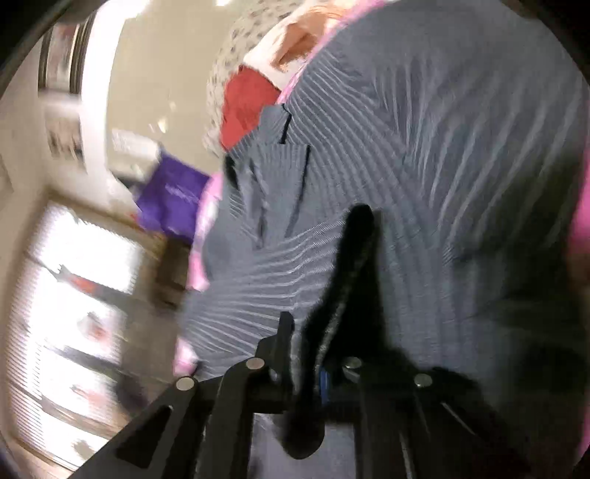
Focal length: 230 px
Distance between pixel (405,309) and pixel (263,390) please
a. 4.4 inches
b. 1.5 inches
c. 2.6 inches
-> c.
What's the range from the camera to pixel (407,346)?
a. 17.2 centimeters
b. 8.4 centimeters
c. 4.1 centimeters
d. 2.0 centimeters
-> b.
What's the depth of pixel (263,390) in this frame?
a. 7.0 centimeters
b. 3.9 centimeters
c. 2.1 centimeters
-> a.
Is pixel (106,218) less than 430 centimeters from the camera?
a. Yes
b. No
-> a.
